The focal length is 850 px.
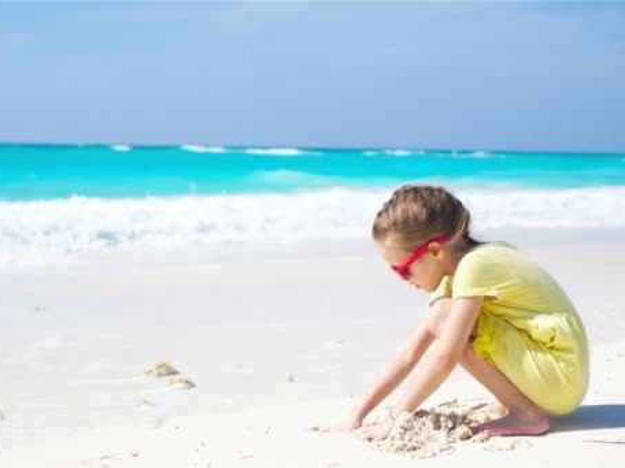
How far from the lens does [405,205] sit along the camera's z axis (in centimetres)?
294

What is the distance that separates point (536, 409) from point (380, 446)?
59cm

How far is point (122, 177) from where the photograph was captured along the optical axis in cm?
2668

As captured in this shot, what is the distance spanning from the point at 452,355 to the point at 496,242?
1.58 ft

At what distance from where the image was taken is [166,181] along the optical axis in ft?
85.4

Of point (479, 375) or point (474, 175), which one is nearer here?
point (479, 375)

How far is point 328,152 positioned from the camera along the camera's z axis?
5840 centimetres

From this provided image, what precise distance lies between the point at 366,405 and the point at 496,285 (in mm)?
747

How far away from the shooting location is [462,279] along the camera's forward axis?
2.90m

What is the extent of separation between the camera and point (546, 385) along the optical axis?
306 cm

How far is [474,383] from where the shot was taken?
4222 millimetres

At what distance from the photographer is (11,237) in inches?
386

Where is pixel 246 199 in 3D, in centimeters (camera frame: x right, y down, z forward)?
(-142, -75, 1812)

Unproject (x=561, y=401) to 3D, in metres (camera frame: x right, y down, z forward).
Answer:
(0.91, 0.61, 3.11)

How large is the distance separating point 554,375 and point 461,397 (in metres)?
0.85

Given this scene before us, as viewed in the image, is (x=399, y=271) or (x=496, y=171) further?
(x=496, y=171)

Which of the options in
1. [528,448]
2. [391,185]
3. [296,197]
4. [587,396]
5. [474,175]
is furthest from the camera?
[474,175]

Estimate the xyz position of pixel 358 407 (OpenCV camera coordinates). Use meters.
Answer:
(0.18, 0.68, 3.33)

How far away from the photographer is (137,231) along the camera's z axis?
36.2 feet

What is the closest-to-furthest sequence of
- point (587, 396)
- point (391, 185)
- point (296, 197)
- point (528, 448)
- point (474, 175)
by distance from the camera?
point (528, 448) < point (587, 396) < point (296, 197) < point (391, 185) < point (474, 175)

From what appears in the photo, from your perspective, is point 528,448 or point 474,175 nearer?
point 528,448

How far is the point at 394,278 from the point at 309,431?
4158mm

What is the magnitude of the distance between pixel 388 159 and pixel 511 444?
4560 centimetres
